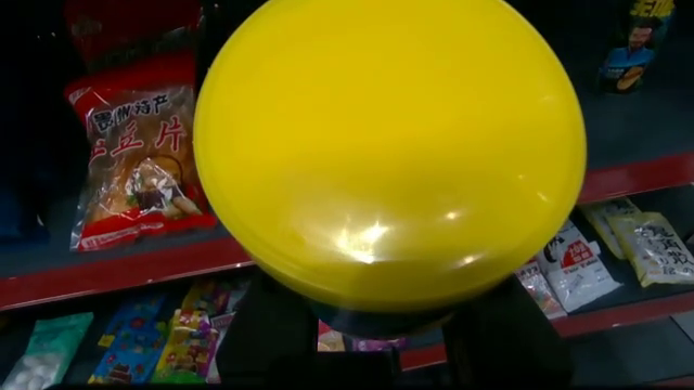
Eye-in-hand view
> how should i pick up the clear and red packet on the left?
gently, so the contents don't get crushed
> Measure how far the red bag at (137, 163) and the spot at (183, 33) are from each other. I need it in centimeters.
approximately 22.5 centimetres
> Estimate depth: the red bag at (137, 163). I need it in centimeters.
approximately 43.3 centimetres
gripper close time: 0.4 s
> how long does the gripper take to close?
the gripper takes 0.4 s to close.
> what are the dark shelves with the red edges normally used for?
holding and displaying goods
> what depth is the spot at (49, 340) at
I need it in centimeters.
approximately 78.5 centimetres
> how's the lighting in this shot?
dim, with bright glare spots
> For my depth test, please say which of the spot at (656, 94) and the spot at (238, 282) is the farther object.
the spot at (238, 282)
